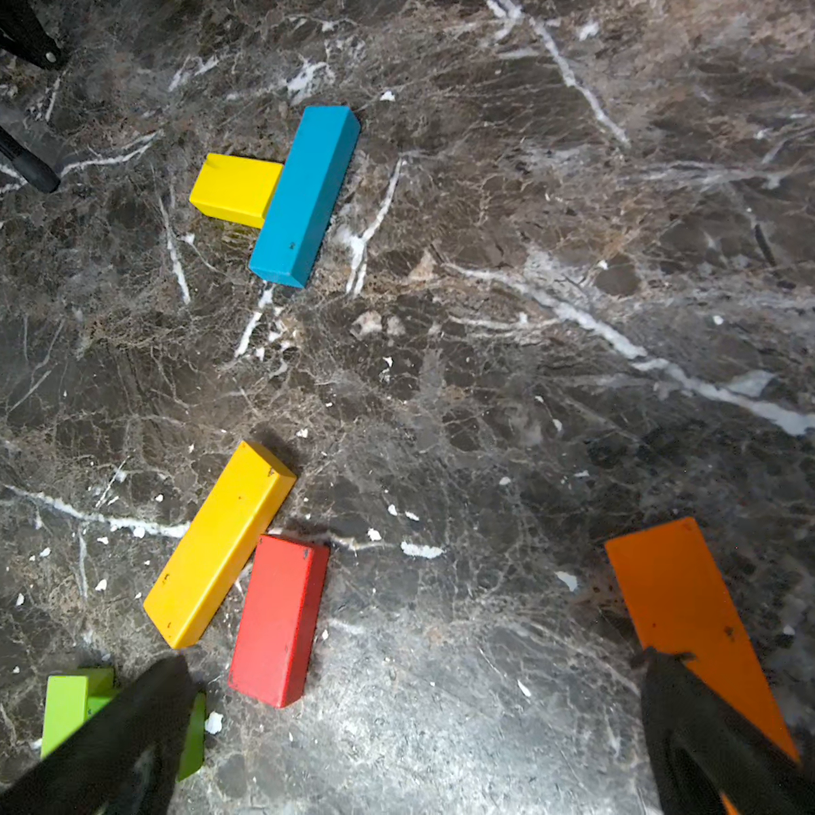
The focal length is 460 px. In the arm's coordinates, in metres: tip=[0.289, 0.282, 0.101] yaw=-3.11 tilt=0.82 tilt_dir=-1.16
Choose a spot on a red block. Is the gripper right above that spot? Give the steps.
Red block: pixel (279, 622)
Where the gripper would land: (494, 626)
Error right in the image ≈ -0.087 m
Error up in the image ≈ -0.001 m
Image right, in the arm's axes = (cos(yaw), sin(yaw)) = (cos(-3.11), sin(-3.11)) = (-1.000, -0.032)
Image up, in the arm's axes = (-sin(yaw), cos(yaw)) = (0.032, -1.000)
Move = error right * image right + error up * image up = -0.087 * (-1.000, -0.032) + (-0.001) * (0.032, -1.000) = (0.087, 0.004) m
New position = tip + move = (0.289, 0.282) + (0.087, 0.004) = (0.376, 0.286) m
Length of the move = sqrt(0.087^2 + 0.004^2) = 0.087 m
Lined up (within 0.02 m)? 0.087 >= 0.02, so no
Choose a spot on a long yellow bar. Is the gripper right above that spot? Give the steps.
Long yellow bar: pixel (219, 545)
Where the gripper would land: (494, 626)
Error right in the image ≈ -0.122 m
Error up in the image ≈ 0.028 m
Image right, in the arm's axes = (cos(yaw), sin(yaw)) = (cos(-3.11), sin(-3.11)) = (-1.000, -0.032)
Image up, in the arm's axes = (-sin(yaw), cos(yaw)) = (0.032, -1.000)
Move = error right * image right + error up * image up = -0.122 * (-1.000, -0.032) + 0.028 * (0.032, -1.000) = (0.123, -0.024) m
New position = tip + move = (0.289, 0.282) + (0.123, -0.024) = (0.412, 0.258) m
Length of the move = sqrt(0.123^2 + (-0.024)^2) = 0.125 m
Lined up (within 0.02 m)? 0.125 >= 0.02, so no
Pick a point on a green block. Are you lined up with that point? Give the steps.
Green block: pixel (73, 705)
Where the gripper would land: (494, 626)
Error right in the image ≈ -0.205 m
Error up in the image ≈ -0.044 m
Image right, in the arm's axes = (cos(yaw), sin(yaw)) = (cos(-3.11), sin(-3.11)) = (-1.000, -0.032)
Image up, in the arm's axes = (-sin(yaw), cos(yaw)) = (0.032, -1.000)
Move = error right * image right + error up * image up = -0.205 * (-1.000, -0.032) + (-0.044) * (0.032, -1.000) = (0.204, 0.051) m
New position = tip + move = (0.289, 0.282) + (0.204, 0.051) = (0.493, 0.333) m
Length of the move = sqrt(0.204^2 + 0.051^2) = 0.210 m
Lined up (within 0.02 m)? 0.210 >= 0.02, so no
